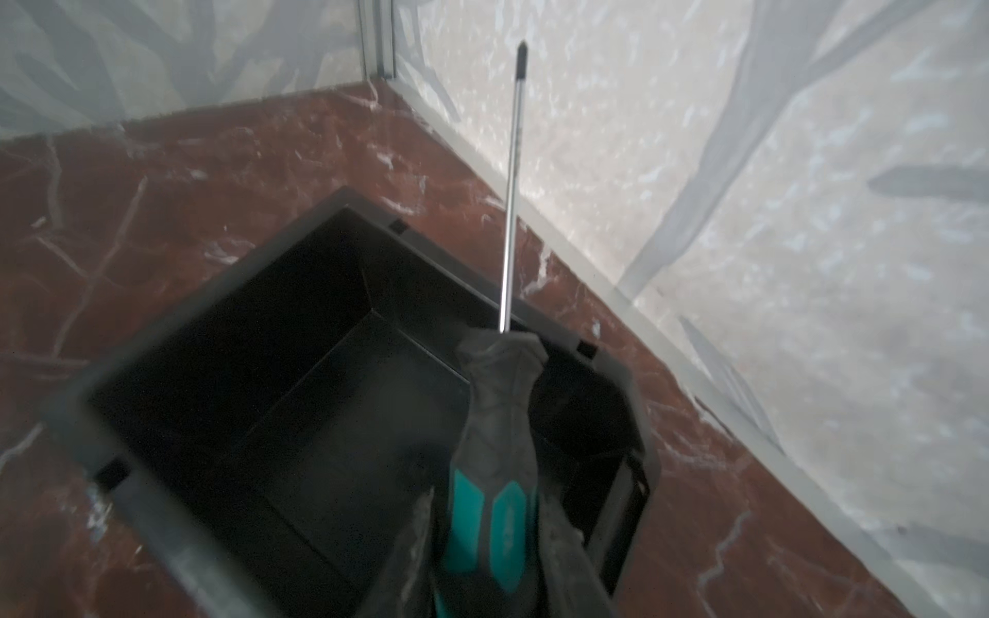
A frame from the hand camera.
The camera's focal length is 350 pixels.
### How much left-right adjustment before the fingers are lined up with the black bin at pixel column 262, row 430?
10.6 centimetres to the left

### Could you estimate how far the screwdriver is from the fingertips of the gripper?
2.3 centimetres

### Robot, how far forward along the approach axis is the black bin from your fingertips?
6.7 centimetres

